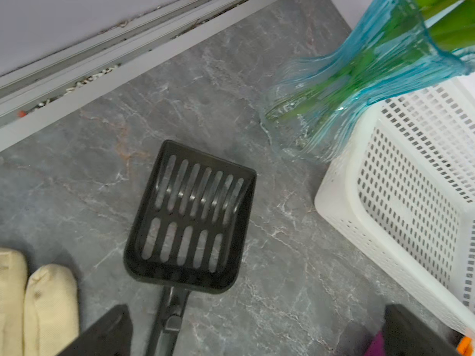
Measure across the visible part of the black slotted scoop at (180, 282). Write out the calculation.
Actual size ≈ 7.7 cm
Edge pixels: (124, 263), (211, 293)
Size in pixels = √((211 - 124)² + (293 - 263)²) = 92 px
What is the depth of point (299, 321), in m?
0.286
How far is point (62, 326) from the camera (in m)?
0.193
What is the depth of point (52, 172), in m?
0.222
